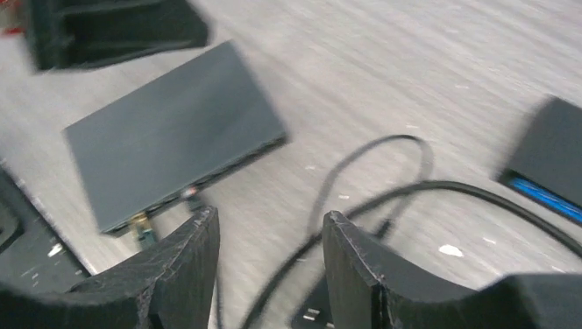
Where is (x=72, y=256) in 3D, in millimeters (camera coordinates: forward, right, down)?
(291, -174, 73)

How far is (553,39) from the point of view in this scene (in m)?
0.312

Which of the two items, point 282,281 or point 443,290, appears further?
point 282,281

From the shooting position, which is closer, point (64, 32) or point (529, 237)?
point (64, 32)

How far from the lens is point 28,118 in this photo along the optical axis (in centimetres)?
33.9

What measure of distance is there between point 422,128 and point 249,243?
0.525ft

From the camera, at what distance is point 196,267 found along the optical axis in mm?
105

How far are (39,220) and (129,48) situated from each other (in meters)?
0.214

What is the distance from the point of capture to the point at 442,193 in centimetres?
27.9

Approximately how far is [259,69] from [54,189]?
202 millimetres

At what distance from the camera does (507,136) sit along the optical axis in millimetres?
289

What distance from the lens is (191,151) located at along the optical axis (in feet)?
0.933

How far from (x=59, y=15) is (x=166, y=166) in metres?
0.156

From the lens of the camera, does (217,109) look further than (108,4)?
Yes

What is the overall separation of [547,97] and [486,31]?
0.072 metres

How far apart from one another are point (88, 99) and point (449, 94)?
31.1 centimetres

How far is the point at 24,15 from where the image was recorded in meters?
0.131

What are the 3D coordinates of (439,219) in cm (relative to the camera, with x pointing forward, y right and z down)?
(27.3, 10.6, 3.9)

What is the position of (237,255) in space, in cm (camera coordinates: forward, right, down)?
(27.8, -3.9, 6.8)

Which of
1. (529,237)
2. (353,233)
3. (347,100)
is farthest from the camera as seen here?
(347,100)

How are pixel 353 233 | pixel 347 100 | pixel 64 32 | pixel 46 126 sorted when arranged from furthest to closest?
pixel 46 126, pixel 347 100, pixel 64 32, pixel 353 233

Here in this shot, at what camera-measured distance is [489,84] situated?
0.304m

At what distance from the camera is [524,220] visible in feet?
0.876
